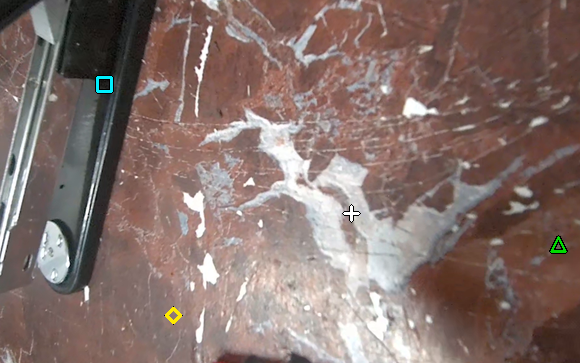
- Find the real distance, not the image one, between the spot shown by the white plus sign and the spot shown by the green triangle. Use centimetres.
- about 5.2 centimeters
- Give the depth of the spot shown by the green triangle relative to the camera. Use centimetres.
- about 10.4 centimeters
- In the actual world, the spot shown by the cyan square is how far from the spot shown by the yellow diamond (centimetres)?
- about 9.4 centimeters
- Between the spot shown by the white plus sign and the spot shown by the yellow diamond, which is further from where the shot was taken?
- the spot shown by the yellow diamond
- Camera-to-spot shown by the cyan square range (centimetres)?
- about 16.9 centimeters
